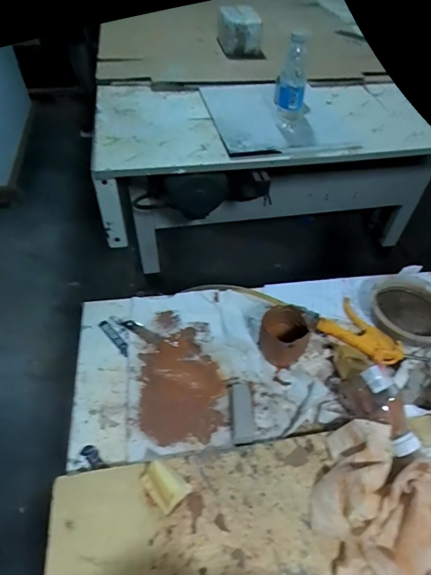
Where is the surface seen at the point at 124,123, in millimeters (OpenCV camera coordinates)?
(-223, -402, 930)

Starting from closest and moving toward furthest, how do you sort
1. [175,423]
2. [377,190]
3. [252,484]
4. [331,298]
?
[252,484]
[175,423]
[331,298]
[377,190]

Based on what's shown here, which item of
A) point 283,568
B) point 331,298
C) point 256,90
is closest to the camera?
point 283,568

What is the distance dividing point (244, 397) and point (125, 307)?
236mm

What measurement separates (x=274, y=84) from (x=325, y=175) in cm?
48.3

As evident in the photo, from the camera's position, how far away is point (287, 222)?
1.887 m

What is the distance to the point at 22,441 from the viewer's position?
140.9 cm

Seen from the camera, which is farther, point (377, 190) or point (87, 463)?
point (377, 190)

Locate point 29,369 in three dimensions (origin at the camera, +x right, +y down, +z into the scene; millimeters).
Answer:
(-776, 341, 1585)

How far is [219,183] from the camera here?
1.000 meters

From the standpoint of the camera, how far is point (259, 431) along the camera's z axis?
49.0 centimetres

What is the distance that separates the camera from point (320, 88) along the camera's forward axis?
1.175 m

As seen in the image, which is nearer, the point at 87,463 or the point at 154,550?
the point at 154,550

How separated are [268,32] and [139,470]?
1377 millimetres

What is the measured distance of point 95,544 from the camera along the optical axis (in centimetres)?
39.9

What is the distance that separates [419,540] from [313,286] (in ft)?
1.290

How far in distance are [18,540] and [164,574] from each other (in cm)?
106.7

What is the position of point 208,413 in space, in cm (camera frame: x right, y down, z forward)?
(-0.9, 16.6, 50.0)

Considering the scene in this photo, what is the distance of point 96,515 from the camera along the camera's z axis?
0.414m

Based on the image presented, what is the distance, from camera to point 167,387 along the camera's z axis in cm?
51.9

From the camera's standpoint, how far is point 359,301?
629mm

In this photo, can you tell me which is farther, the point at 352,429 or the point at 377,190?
the point at 377,190
